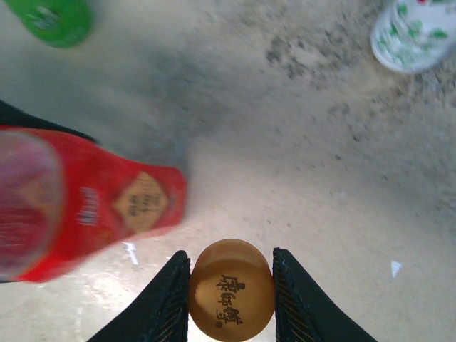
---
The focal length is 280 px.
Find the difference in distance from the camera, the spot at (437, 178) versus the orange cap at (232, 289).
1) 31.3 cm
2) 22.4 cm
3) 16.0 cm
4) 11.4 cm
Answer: 3) 16.0 cm
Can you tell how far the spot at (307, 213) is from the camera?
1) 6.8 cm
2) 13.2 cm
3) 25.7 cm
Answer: 3) 25.7 cm
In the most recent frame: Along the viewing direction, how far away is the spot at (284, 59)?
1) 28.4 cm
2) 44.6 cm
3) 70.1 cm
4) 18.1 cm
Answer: 1) 28.4 cm
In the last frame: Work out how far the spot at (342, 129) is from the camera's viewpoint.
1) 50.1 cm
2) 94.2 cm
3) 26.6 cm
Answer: 3) 26.6 cm
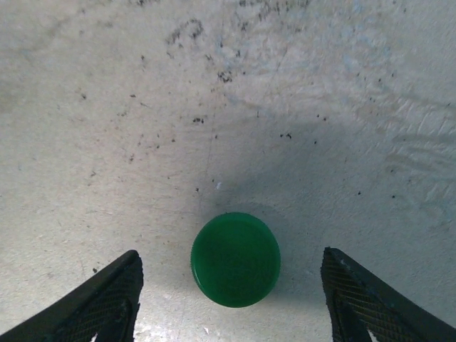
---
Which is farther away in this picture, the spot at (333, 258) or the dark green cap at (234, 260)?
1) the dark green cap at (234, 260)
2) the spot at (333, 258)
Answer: 1) the dark green cap at (234, 260)
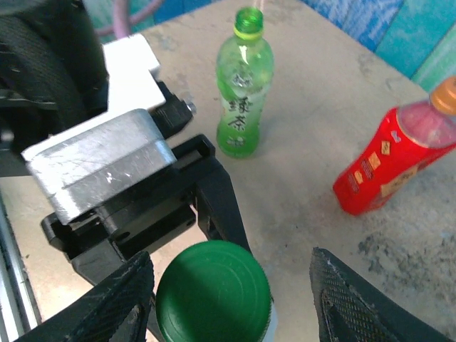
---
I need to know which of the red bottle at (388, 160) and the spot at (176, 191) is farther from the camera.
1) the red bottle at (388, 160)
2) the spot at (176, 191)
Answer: 1) the red bottle at (388, 160)
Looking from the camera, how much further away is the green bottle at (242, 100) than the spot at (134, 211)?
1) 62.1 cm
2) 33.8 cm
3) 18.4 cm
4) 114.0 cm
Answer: 3) 18.4 cm
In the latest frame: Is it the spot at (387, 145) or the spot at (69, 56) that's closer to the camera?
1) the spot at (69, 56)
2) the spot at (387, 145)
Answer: 1) the spot at (69, 56)
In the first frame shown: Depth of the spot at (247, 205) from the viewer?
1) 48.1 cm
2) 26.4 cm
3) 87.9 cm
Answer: 2) 26.4 cm
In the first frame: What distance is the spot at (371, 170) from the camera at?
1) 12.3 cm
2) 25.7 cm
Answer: 2) 25.7 cm
